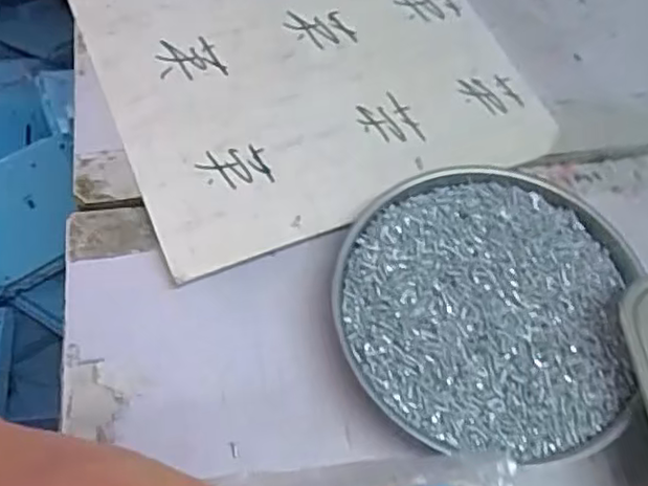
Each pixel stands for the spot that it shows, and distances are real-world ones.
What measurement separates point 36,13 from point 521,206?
3.529 ft

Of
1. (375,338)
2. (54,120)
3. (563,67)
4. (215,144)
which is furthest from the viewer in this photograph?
(54,120)

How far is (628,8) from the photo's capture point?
0.410 m

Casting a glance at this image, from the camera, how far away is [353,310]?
302 mm

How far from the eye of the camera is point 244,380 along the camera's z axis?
0.304 m

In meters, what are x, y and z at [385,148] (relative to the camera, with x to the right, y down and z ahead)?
(0.031, -0.048, 0.353)

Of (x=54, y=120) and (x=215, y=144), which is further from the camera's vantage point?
(x=54, y=120)

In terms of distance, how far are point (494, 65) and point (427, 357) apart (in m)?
0.179

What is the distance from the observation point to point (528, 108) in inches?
14.62

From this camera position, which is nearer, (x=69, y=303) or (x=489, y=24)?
(x=69, y=303)

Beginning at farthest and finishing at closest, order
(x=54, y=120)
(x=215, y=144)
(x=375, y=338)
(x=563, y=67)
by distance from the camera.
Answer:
(x=54, y=120) → (x=563, y=67) → (x=215, y=144) → (x=375, y=338)

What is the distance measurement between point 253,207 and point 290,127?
0.169ft

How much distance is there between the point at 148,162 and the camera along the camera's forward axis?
13.52 inches

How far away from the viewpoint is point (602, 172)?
0.361 m

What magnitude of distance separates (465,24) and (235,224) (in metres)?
0.186

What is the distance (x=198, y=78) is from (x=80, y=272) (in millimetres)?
122

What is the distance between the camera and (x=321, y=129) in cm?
35.8

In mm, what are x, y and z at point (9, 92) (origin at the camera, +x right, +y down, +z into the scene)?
(-408, -195, 905)

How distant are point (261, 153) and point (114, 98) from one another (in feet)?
0.279

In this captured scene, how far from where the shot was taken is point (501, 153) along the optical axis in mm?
356

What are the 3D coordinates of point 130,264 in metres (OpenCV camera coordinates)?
(-0.092, 0.010, 0.329)

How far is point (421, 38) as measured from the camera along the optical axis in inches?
15.41
